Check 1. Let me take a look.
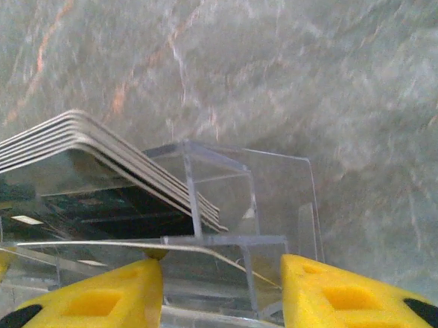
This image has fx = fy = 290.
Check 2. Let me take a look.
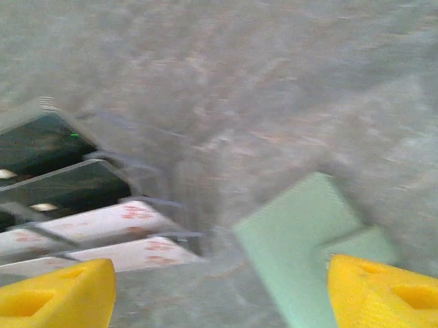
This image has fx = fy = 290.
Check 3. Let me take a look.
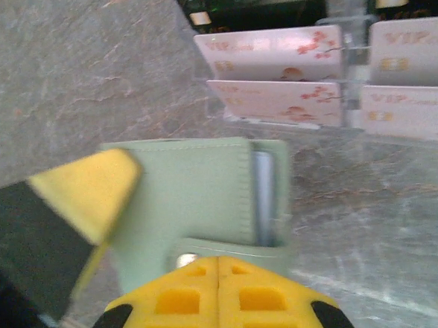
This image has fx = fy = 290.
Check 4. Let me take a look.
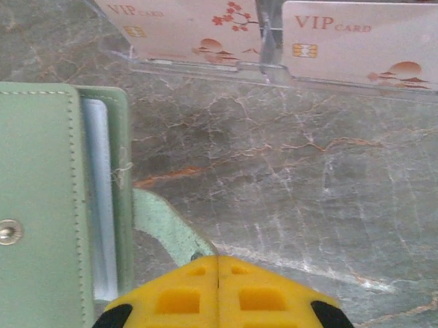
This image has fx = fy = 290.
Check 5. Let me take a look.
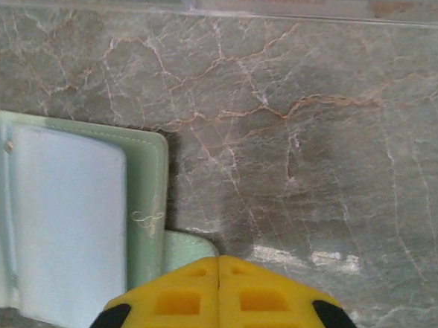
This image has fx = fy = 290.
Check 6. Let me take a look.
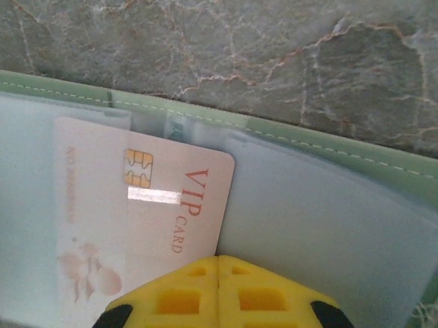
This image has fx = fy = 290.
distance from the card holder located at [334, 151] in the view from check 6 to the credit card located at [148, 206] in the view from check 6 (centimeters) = 6
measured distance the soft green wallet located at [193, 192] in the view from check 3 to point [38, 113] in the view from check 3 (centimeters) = 36
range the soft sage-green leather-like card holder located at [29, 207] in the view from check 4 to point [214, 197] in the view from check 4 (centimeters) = 11
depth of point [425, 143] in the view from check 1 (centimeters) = 12
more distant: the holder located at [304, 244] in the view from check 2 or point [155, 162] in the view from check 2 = point [155, 162] in the view from check 2
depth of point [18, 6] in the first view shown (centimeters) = 27
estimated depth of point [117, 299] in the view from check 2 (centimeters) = 26
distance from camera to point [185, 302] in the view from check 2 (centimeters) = 23
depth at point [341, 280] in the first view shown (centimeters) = 7
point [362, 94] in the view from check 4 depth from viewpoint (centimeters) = 16
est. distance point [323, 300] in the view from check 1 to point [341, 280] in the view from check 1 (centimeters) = 1
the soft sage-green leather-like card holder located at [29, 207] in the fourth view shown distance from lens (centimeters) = 10
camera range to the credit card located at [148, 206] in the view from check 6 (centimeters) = 9
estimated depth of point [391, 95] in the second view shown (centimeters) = 19
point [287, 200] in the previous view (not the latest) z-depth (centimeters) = 11
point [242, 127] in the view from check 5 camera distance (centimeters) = 11
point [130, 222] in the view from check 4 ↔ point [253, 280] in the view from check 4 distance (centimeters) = 7
